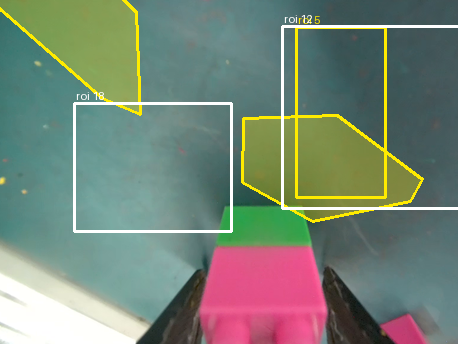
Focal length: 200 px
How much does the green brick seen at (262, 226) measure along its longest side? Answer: 3.2 cm
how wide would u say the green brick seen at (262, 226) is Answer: 1.5 cm
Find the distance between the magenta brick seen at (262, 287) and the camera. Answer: 5.7 cm
